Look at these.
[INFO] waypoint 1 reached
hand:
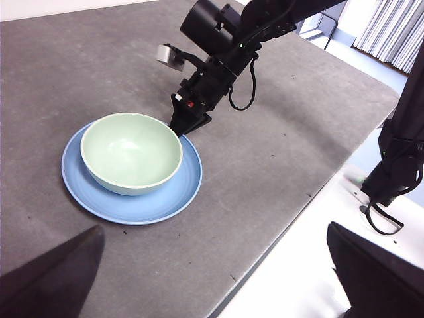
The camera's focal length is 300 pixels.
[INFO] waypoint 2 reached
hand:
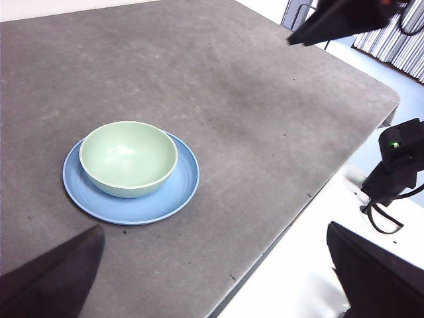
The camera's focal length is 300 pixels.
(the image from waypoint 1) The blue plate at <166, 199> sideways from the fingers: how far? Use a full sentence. The off-center distance of the blue plate at <166, 199> from the gripper centerline is 7.8 centimeters to the left.
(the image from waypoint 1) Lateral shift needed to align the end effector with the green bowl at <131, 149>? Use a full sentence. I need to move sideways to line up with the green bowl at <131, 149>, and the move is 14.2 centimeters to the left.
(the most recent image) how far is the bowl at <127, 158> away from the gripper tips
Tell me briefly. Distance from the fingertips to the bowl at <127, 158>: 41.3 centimeters.
